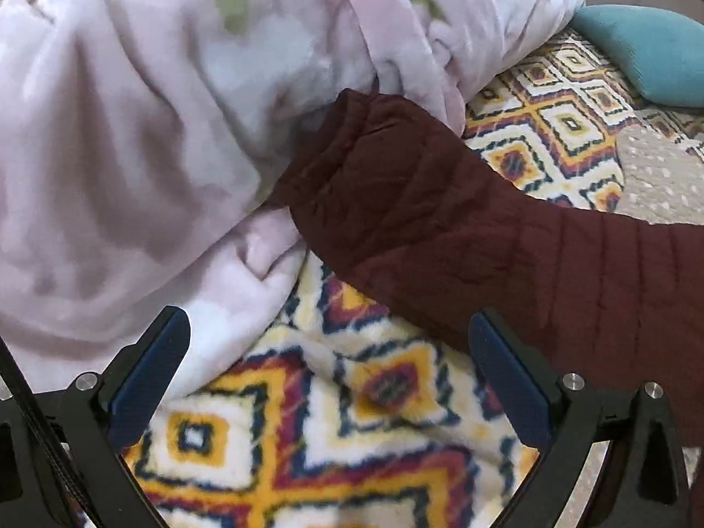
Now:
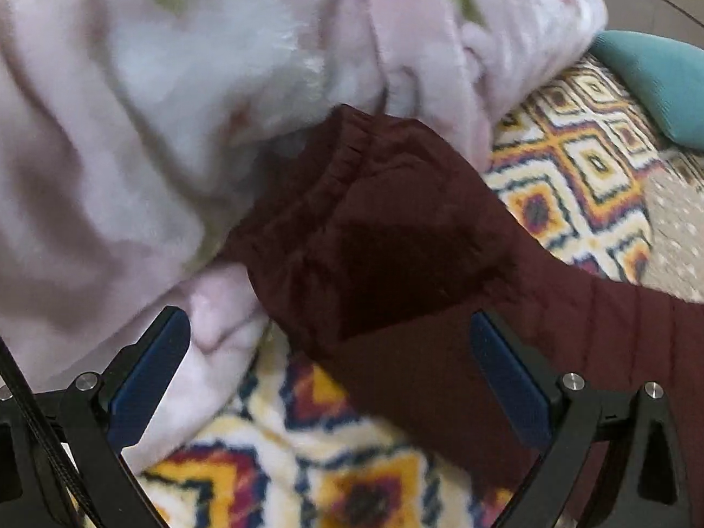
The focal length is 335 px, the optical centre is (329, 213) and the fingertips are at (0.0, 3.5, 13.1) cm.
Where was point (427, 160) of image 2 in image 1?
[410, 121]
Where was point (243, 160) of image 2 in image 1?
[284, 130]
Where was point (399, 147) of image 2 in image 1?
[389, 114]
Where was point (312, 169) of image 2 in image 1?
[328, 135]
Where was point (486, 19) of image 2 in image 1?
[448, 16]
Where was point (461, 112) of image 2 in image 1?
[433, 87]
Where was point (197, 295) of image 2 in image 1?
[251, 234]
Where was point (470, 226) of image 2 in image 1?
[450, 170]
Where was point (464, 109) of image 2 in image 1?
[435, 85]
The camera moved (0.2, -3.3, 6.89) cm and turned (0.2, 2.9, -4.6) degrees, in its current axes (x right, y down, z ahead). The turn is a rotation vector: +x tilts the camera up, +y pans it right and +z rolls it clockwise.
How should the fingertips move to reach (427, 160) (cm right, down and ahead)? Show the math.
Match in image 1: (410, 121)
Lens distortion: too large to triangulate
Estimated depth ≈ 15.6 cm
Right of the camera ≈ 4.8 cm
Down from the camera ≈ -2.6 cm
From the fingertips = (right, down, depth) - fingertips = (4.8, -2.6, 15.6) - (0.0, 3.5, 13.1) = (4.8, -6.1, 2.5) cm
If I closed now, would that point be between the fingertips? no
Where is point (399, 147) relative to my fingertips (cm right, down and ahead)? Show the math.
Match in image 1: (389, 114)
Lens distortion: too large to triangulate
Estimated depth ≈ 15.2 cm
Right of the camera ≈ 3.3 cm
Down from the camera ≈ -3.1 cm
From the fingertips = (right, down, depth) - fingertips = (3.3, -3.1, 15.2) - (0.0, 3.5, 13.1) = (3.3, -6.6, 2.1) cm
If I closed now, would that point be between the fingertips? no
